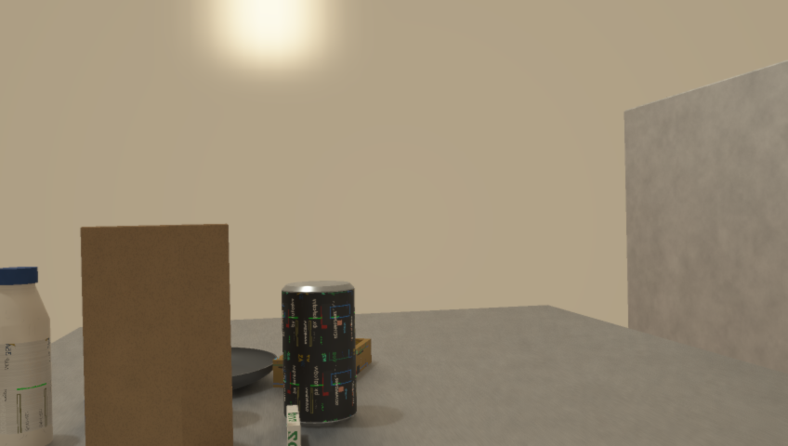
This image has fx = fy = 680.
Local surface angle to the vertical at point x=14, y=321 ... 19°
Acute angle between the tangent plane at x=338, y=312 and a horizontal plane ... 90°
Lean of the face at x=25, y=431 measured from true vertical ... 1°
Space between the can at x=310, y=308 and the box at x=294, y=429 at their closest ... 1.9 cm
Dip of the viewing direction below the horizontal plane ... 0°
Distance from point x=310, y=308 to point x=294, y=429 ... 11.0 cm
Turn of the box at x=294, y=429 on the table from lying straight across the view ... 80°
